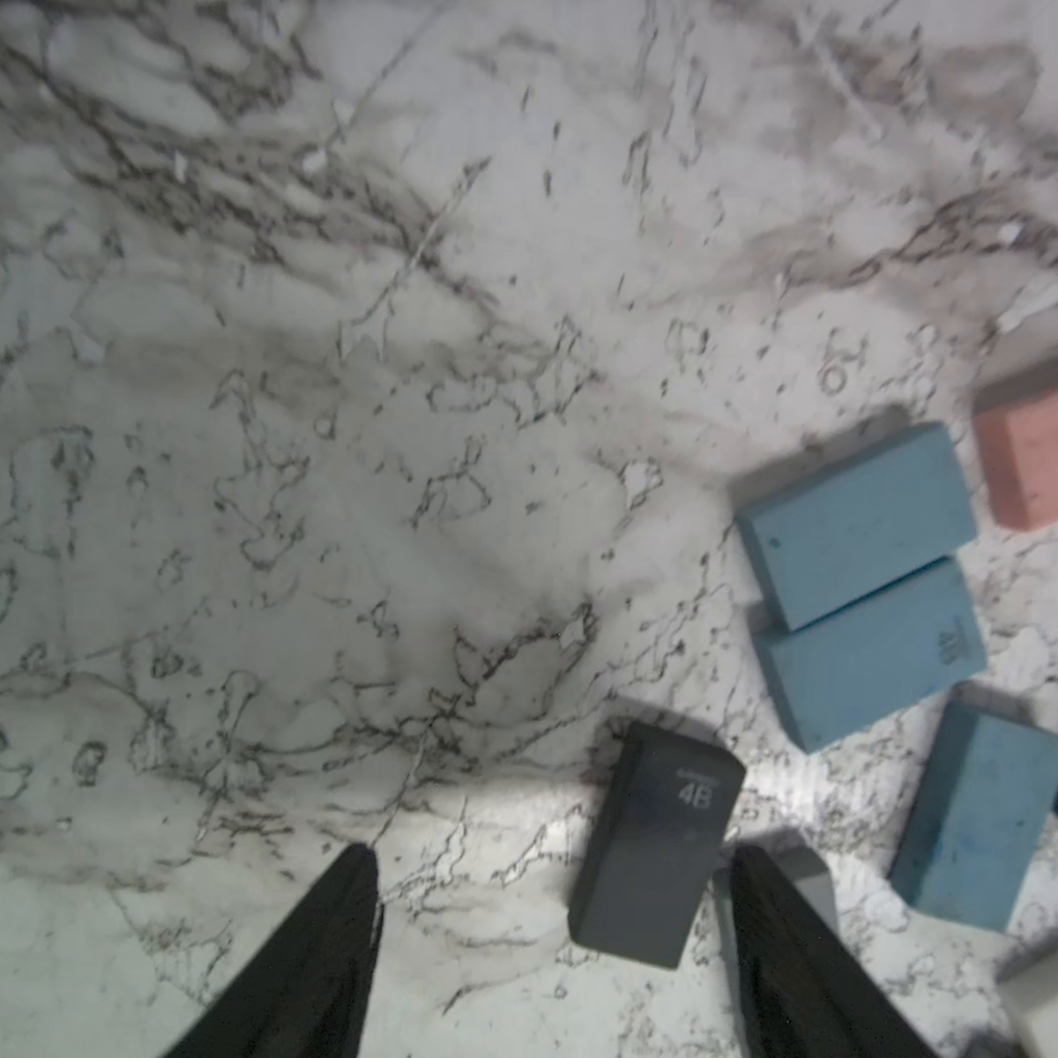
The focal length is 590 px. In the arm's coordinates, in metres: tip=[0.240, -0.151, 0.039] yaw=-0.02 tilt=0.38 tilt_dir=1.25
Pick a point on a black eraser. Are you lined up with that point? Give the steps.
Black eraser: pixel (657, 839)
Spot straight below the gripper: (525, 770)
Error right in the image: about 0.026 m
Error up in the image: about -0.010 m
Image right, in the arm's axes = (cos(yaw), sin(yaw)) = (cos(-0.02), sin(-0.02)) = (1.000, -0.020)
Image up, in the arm's axes = (-sin(yaw), cos(yaw)) = (0.020, 1.000)
Move = error right * image right + error up * image up = 0.026 * (1.000, -0.020) + (-0.010) * (0.020, 1.000) = (0.026, -0.011) m
Goal = tip + move = (0.240, -0.151) + (0.026, -0.011) = (0.266, -0.162) m
Length of the move = sqrt(0.026^2 + (-0.011)^2) = 0.028 m
Lined up (within 0.02 m)? 0.028 >= 0.02, so no
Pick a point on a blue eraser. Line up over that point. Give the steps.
Blue eraser: pixel (833, 538)
Spot straight below the gripper: (525, 770)
Error right in the image: about 0.061 m
Error up in the image: about 0.048 m
Image right, in the arm's axes = (cos(yaw), sin(yaw)) = (cos(-0.02), sin(-0.02)) = (1.000, -0.020)
Image up, in the arm's axes = (-sin(yaw), cos(yaw)) = (0.020, 1.000)
Move = error right * image right + error up * image up = 0.061 * (1.000, -0.020) + 0.048 * (0.020, 1.000) = (0.062, 0.047) m
Goal = tip + move = (0.240, -0.151) + (0.062, 0.047) = (0.302, -0.104) m
Length of the move = sqrt(0.062^2 + 0.047^2) = 0.078 m
Lined up already (within 0.02 m)? 0.078 >= 0.02, so no
